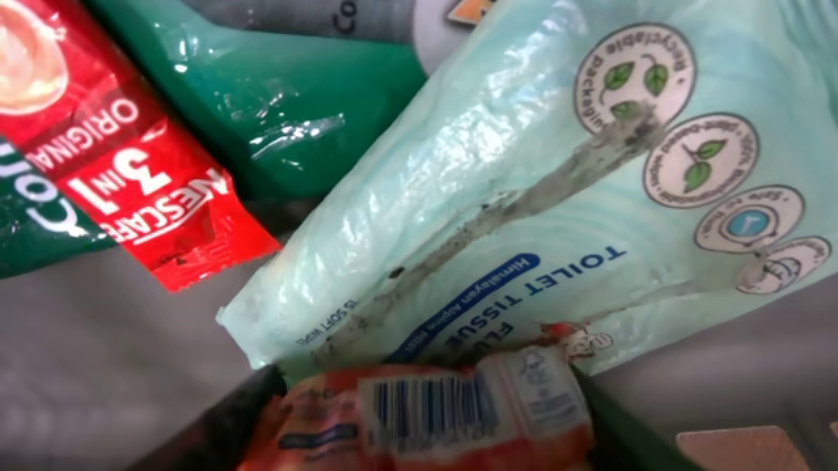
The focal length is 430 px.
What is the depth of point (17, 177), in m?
0.089
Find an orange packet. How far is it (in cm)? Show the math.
Position in the image: (392, 432)
Endpoints: (265, 408), (585, 408)
Apparent span = 585 − 265 = 320 px
True span ≈ 5.6 cm
Distance = focal length × true span ÷ apparent span = 430 × 5.6 ÷ 320 = 7.5 cm
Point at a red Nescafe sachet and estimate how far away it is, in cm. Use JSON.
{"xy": [144, 170], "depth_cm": 8.0}
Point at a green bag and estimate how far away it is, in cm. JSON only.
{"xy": [288, 105], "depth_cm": 7.9}
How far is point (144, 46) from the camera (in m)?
0.073
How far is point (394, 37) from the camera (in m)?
0.072
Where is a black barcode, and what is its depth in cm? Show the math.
Position in the image: (422, 406)
Endpoints: (377, 417), (496, 407)
Apparent span = √((496 − 377)² + (417 − 407)²) = 119 px
True span ≈ 2.0 cm
Distance = focal length × true span ÷ apparent span = 430 × 2.0 ÷ 119 = 7.2 cm
